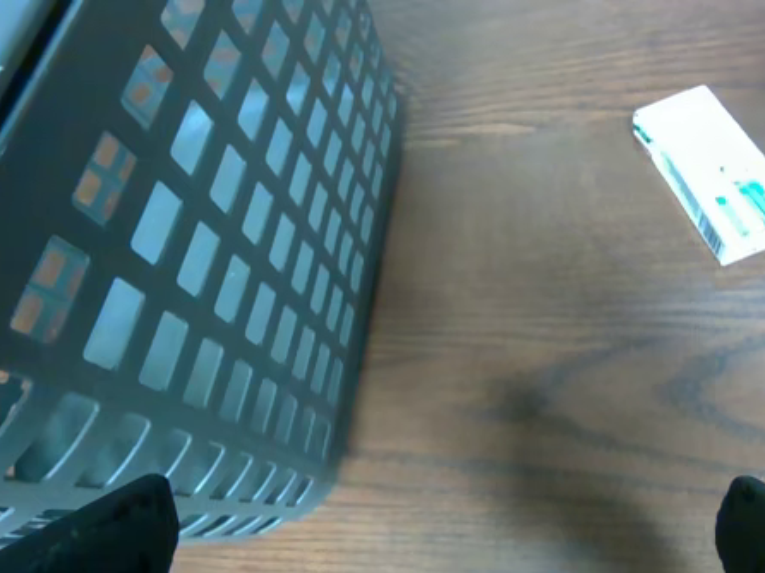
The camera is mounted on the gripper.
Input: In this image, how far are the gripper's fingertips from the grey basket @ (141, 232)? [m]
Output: Distance from the claw tips to the grey basket is estimated at 0.128m.
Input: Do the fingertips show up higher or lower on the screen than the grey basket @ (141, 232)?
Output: In the shot, the fingertips appear lower than the grey basket @ (141, 232).
